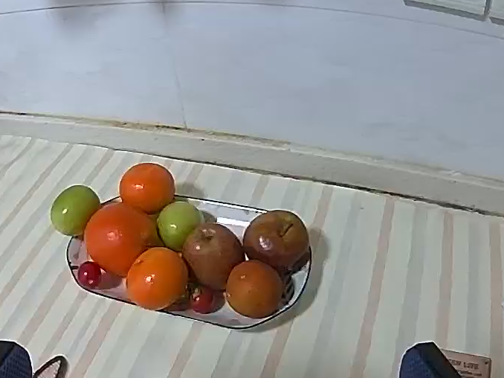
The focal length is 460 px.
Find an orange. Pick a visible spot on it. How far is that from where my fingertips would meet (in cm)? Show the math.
Where the fingertips would meet: pixel (218, 342), depth ≈ 12.9 cm
Orange: pixel (157, 280), depth ≈ 42.5 cm
Forward = object depth - fingertip depth = 42.5 - 12.9 = 29.6 cm
Right of the fingertips ≈ -5.5 cm
Down from the fingertips ≈ 2.3 cm
Straight-line distance = √(forward² + right² + down²) = √(29.6² + (-5.5)² + 2.3²) = 30.2 cm
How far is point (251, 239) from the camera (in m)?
0.460
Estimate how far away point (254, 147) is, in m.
0.593
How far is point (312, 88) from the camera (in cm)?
51.2
